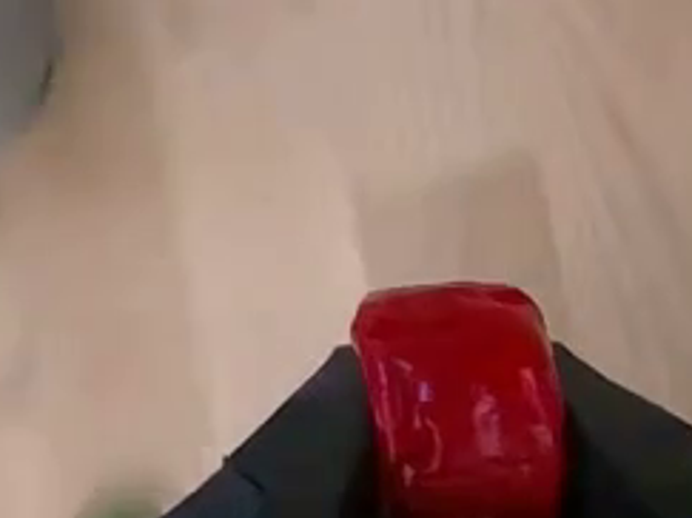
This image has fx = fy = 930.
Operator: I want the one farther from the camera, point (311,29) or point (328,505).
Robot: point (311,29)
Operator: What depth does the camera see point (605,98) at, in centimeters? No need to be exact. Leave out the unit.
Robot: 22
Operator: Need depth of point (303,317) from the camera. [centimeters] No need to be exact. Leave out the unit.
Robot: 23
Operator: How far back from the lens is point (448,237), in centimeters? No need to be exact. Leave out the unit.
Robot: 23
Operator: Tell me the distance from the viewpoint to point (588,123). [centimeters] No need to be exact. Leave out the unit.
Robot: 22
